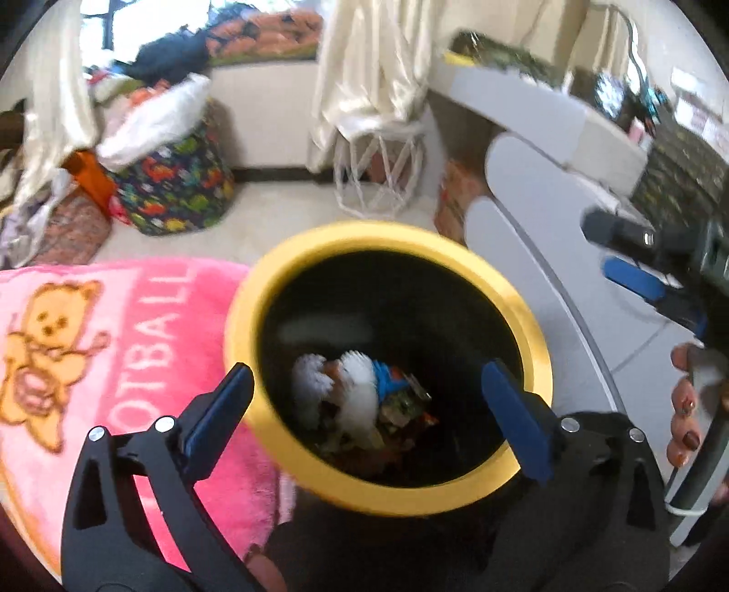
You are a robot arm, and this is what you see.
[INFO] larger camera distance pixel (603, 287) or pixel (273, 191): Pixel (273, 191)
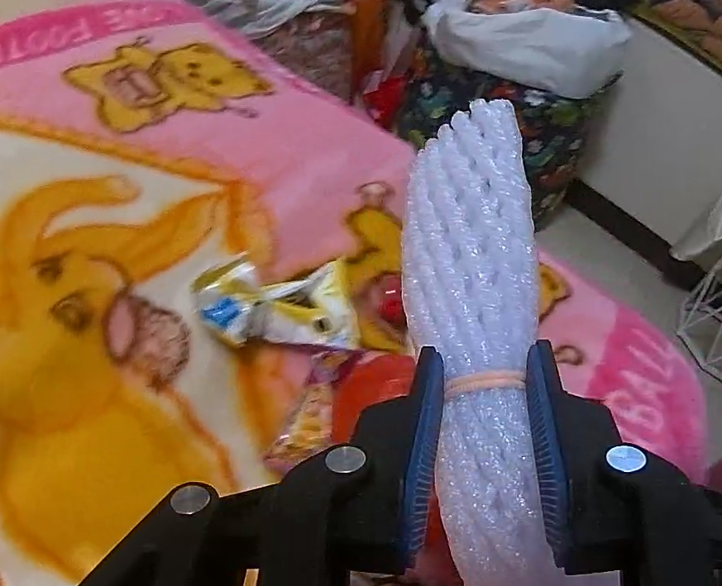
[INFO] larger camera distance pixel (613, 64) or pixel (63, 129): Pixel (613, 64)
